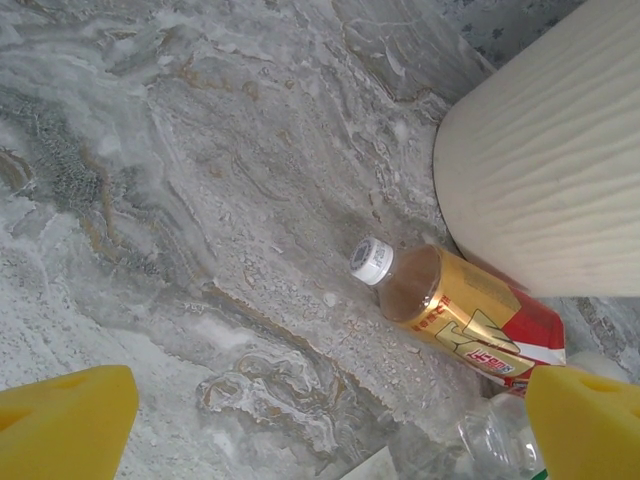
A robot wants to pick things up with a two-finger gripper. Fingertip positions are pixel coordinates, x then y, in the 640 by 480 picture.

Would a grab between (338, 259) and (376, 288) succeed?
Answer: Yes

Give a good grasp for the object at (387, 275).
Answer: [[329, 293], [376, 234]]

